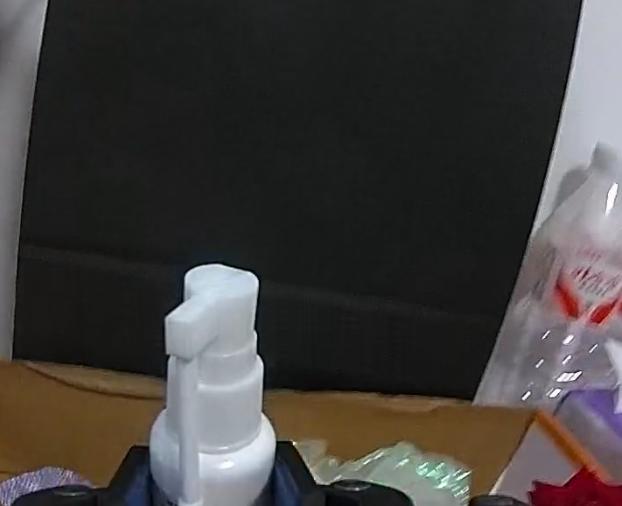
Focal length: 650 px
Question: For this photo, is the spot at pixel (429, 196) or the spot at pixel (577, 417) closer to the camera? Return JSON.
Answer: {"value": "spot at pixel (429, 196)"}

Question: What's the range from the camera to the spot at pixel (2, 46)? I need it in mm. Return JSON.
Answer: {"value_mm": 358}

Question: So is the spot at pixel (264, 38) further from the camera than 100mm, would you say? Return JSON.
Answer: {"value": true}

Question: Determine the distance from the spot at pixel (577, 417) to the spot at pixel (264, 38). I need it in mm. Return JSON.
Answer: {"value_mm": 315}

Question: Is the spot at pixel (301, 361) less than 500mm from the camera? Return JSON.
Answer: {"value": true}

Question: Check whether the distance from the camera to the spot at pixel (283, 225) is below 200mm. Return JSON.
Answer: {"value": false}

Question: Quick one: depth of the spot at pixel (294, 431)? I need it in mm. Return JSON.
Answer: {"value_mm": 334}

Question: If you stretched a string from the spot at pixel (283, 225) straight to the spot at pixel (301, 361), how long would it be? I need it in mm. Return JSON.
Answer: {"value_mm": 72}

